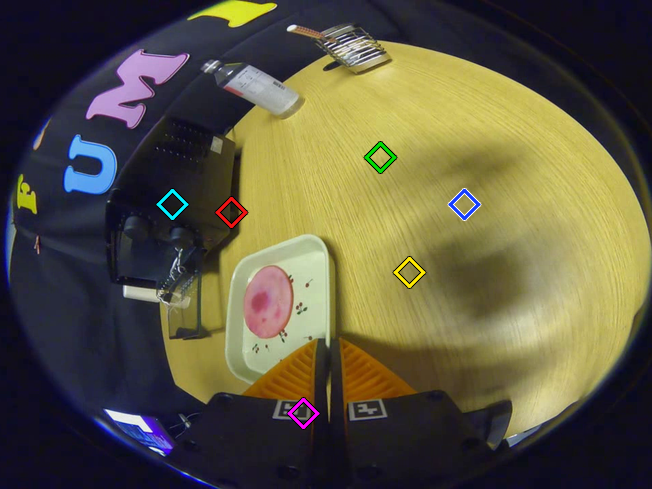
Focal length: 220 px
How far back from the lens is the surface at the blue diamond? 13.4 cm
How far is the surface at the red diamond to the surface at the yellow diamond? 28.0 cm
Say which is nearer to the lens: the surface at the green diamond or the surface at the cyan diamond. The surface at the green diamond
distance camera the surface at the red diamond 32.4 cm
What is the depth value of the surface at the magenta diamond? 5.8 cm
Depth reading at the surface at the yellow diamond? 15.3 cm
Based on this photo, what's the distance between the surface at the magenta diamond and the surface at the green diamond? 21.4 cm
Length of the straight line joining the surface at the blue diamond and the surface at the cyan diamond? 30.9 cm
